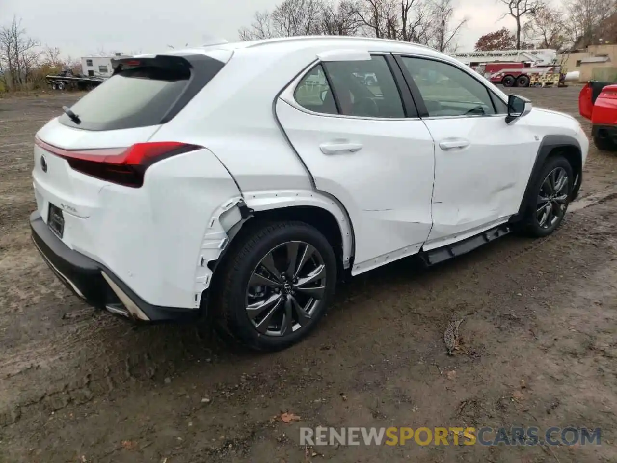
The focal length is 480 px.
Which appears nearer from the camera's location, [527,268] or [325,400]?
[325,400]

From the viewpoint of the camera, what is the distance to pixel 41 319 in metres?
3.38

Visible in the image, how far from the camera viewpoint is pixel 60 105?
20.7m

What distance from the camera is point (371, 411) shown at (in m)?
2.51

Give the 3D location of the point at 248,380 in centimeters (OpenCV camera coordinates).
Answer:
(-34, 85, 276)

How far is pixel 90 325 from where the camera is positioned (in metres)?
3.32

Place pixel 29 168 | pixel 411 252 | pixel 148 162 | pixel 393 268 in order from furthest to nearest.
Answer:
pixel 29 168
pixel 393 268
pixel 411 252
pixel 148 162

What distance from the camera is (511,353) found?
2.97 metres

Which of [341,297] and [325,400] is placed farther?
[341,297]

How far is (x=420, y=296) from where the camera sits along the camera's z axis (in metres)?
3.71

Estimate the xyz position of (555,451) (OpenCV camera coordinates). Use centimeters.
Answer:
(115, 102, 225)

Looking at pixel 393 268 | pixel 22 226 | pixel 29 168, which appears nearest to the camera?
pixel 393 268

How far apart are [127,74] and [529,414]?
2.98 metres

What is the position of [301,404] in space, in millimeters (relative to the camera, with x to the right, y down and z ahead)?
(-40, 920, 2574)

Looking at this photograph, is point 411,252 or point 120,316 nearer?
point 120,316

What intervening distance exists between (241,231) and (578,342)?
2.23m

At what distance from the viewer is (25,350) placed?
3.03 m

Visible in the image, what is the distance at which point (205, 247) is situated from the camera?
240cm

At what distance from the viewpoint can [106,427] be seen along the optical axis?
2.42 meters

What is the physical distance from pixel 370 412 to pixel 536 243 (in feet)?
9.73

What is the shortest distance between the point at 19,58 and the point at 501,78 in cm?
3296

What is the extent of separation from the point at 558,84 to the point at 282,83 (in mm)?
38099

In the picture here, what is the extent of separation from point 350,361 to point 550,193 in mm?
2930
